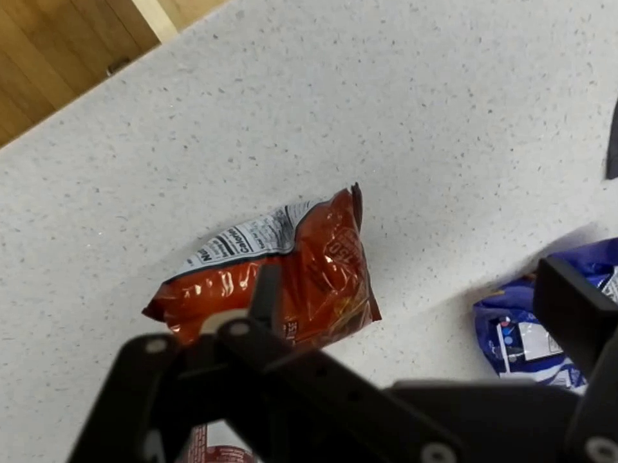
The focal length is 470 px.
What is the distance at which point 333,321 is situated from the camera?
0.229m

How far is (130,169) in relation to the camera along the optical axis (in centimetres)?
25.4

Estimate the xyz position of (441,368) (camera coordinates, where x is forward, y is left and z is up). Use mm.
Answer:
(368, -104, -107)

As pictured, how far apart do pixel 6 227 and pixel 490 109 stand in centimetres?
27.8

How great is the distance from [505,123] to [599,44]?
6.6 cm

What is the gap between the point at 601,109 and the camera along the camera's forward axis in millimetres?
287

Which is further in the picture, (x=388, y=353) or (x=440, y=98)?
(x=388, y=353)

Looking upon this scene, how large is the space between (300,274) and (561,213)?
20.4 centimetres

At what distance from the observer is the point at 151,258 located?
281 millimetres

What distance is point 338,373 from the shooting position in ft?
0.301

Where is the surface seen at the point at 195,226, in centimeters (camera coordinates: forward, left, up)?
(27.6, 6.6, 0.3)

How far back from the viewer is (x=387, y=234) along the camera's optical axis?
0.991 ft

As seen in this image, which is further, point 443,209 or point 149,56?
point 443,209

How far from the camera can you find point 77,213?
26.1 cm

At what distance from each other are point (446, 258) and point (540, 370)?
0.316 feet

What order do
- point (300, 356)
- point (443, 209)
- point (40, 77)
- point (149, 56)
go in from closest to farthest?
point (300, 356) → point (149, 56) → point (443, 209) → point (40, 77)

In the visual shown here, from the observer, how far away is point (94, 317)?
29.3 cm

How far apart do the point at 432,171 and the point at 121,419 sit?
0.238 metres

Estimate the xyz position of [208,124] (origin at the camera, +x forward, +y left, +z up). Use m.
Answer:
(0.251, 0.053, 0.057)

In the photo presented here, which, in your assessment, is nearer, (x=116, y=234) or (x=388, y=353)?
(x=116, y=234)

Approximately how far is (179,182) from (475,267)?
0.673 feet

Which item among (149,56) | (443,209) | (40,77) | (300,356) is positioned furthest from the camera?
(40,77)

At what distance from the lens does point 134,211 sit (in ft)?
0.872
